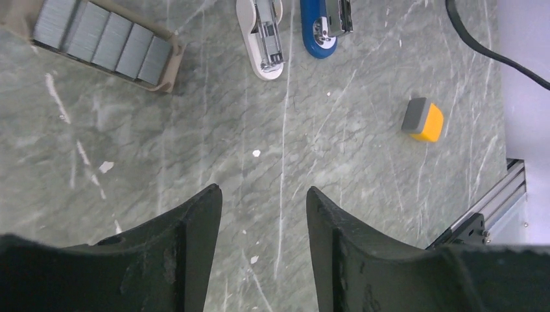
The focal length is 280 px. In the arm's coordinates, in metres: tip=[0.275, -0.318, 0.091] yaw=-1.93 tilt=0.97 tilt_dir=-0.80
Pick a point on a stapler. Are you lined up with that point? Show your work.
Stapler: at (327, 24)
Going straight down, the gripper lands at: (209, 175)
Gap right in the image ≈ 0.103 m
Gap up in the image ≈ 0.135 m
Image right, in the arm's axes = (cos(yaw), sin(yaw)) = (cos(-1.93), sin(-1.93)) = (-0.352, -0.936)
Image up, in the arm's axes = (-sin(yaw), cos(yaw)) = (0.936, -0.352)
Move = gap right · image right + gap up · image up = 0.103 · (-0.352, -0.936) + 0.135 · (0.936, -0.352) = (0.090, -0.144) m
Target = tip + move = (0.275, -0.318) + (0.090, -0.144) = (0.365, -0.462) m
Length of the move = √(0.090² + (-0.144)²) = 0.170 m
Lined up (within 0.02 m)? 0.170 ≥ 0.02, so no
